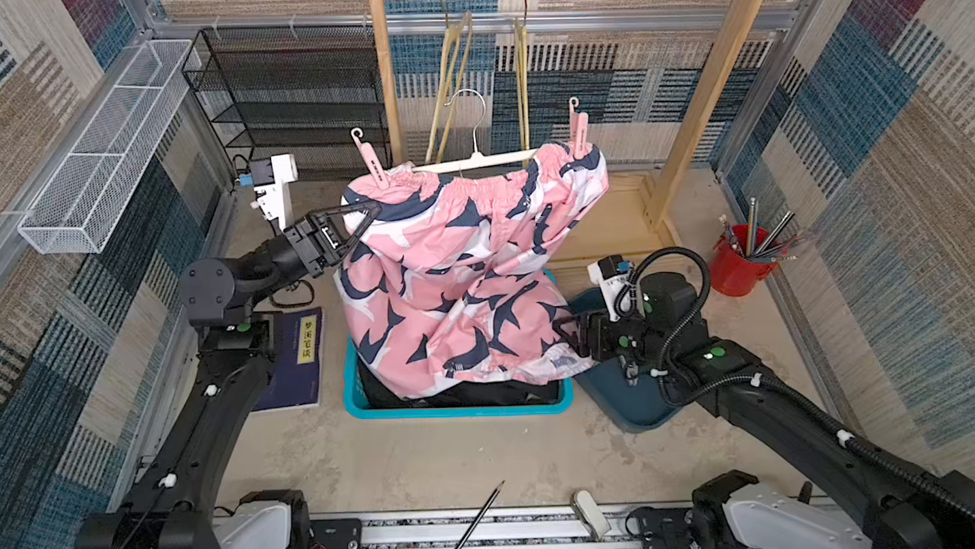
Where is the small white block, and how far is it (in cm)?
(585, 504), 75.3 cm
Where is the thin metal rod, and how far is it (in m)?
(469, 535), 0.761 m
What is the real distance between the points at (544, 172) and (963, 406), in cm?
64.1
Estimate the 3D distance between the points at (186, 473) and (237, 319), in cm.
15.3
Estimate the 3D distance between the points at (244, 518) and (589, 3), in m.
0.963
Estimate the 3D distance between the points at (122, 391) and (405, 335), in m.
0.510
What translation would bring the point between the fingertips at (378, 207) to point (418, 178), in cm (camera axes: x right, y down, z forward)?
4.8, -3.5, -0.6
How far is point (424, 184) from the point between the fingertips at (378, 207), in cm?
6.2
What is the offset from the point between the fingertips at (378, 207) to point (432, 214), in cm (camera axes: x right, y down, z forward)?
6.5, 0.8, 0.6
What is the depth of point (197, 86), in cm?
90.8
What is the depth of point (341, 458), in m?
0.831
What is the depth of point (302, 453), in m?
0.839
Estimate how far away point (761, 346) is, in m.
0.945
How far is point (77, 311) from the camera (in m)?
0.776
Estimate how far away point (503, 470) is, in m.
0.820
